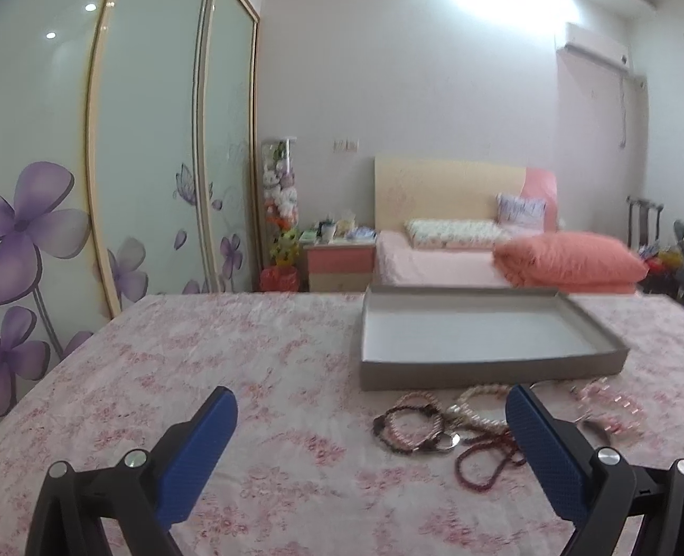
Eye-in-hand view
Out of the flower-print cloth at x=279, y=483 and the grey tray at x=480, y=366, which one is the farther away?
The grey tray
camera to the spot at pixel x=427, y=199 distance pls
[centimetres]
223.0 cm
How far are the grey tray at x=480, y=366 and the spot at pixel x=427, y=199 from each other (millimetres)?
2109 mm
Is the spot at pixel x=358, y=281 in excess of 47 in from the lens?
Yes
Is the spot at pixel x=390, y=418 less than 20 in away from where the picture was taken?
Yes
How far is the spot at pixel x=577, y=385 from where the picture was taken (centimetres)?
27.1 cm
